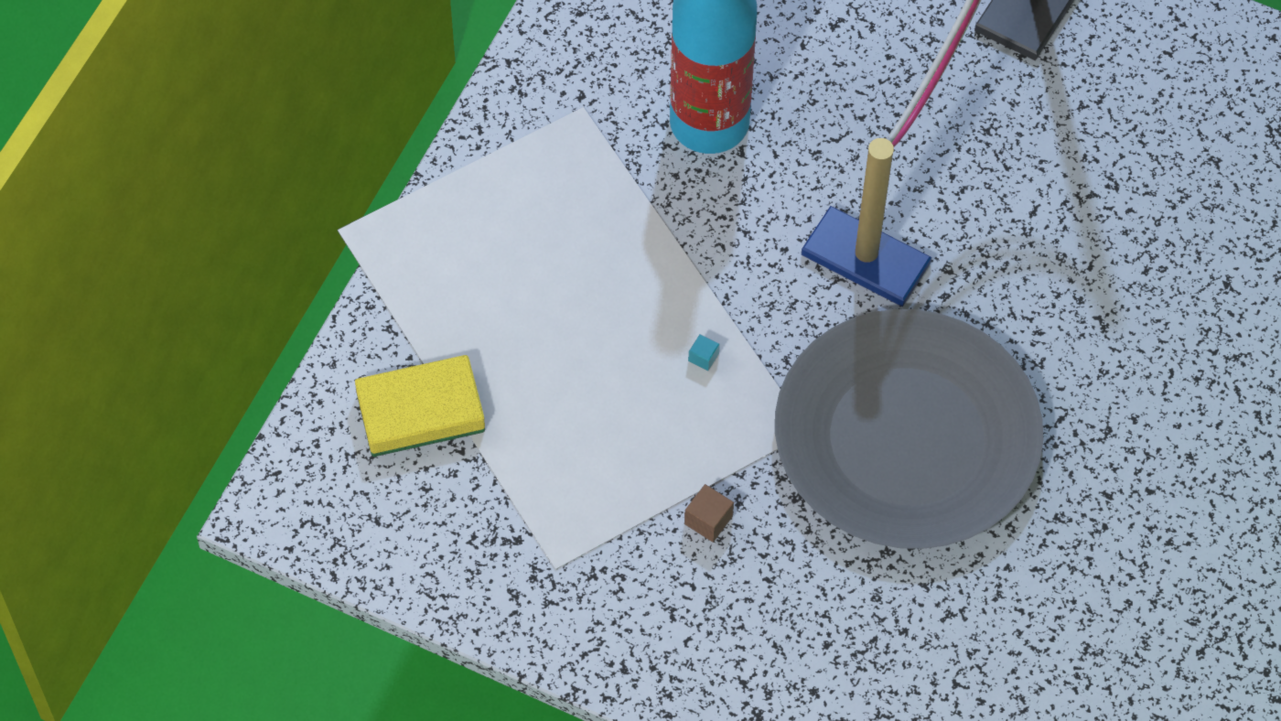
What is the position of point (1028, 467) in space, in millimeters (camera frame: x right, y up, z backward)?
(343, -94, -2822)

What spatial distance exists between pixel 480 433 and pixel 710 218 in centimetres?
30.7

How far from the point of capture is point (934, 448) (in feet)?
9.345

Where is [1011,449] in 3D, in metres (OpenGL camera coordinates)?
(0.330, -0.079, -2.838)

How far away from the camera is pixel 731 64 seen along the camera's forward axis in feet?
9.419

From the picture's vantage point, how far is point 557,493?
111.40 inches

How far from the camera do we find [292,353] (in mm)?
3712

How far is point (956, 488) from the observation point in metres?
2.830

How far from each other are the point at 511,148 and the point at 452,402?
0.288 m

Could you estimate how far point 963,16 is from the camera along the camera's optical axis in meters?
2.812

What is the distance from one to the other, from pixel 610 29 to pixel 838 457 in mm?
504

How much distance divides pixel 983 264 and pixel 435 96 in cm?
111.7

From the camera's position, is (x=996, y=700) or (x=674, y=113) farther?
(x=674, y=113)

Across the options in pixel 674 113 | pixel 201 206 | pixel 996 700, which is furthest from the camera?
pixel 201 206

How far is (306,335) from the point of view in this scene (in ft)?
12.216

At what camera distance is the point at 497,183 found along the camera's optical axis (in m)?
2.980

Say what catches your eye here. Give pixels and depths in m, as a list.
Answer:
- cube (708,512): 2.789 m

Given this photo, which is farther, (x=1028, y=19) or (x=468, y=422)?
(x=1028, y=19)
